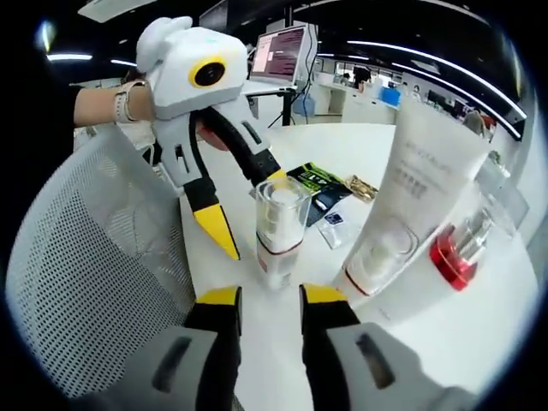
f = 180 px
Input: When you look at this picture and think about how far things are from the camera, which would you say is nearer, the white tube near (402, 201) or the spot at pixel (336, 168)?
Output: The white tube near (402, 201)
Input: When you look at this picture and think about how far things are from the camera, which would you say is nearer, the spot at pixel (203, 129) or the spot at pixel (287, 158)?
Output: The spot at pixel (203, 129)
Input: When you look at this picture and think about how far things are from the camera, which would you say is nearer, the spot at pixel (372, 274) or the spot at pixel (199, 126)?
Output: The spot at pixel (372, 274)
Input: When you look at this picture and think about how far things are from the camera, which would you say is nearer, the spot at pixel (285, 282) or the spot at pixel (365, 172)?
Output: The spot at pixel (285, 282)
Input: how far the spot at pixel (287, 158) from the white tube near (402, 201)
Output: About 31.4cm
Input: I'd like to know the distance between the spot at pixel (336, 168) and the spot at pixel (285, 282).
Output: About 27.7cm
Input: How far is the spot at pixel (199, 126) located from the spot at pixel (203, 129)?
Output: About 0.6cm
